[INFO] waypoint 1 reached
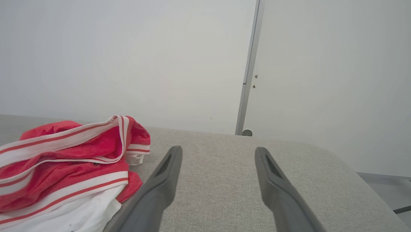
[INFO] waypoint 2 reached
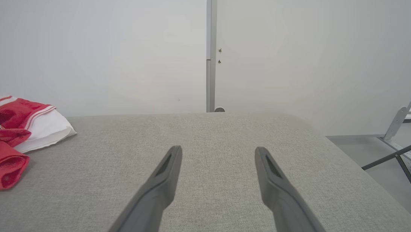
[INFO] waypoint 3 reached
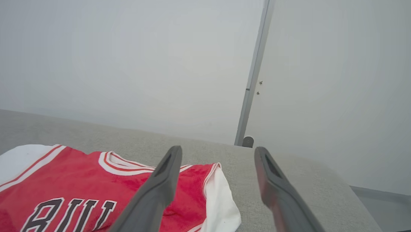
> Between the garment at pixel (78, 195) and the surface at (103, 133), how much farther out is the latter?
The surface at (103, 133) is farther by 0.21m.
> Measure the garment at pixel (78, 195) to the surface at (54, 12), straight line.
Around 0.62m, point to point.
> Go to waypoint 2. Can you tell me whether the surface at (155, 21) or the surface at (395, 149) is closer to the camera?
The surface at (155, 21), by the look of it.
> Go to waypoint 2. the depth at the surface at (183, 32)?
0.57m or so.
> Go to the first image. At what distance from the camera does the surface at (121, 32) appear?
It's about 0.58m away.
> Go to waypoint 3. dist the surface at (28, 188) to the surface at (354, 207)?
Approximately 0.52m.
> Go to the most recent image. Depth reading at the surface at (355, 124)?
Looks like 0.66m.
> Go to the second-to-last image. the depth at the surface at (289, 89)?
Depth: 0.76m.
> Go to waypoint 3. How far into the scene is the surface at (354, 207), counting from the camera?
About 0.33m.
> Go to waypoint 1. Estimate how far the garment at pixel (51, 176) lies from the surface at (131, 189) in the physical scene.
Best guess: 0.09m.
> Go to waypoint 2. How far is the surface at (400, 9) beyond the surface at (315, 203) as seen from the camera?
That's about 0.38m.
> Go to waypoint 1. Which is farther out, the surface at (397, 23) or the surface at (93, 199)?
I'd go with the surface at (397, 23).
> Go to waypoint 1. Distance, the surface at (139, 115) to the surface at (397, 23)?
Roughly 0.96m.
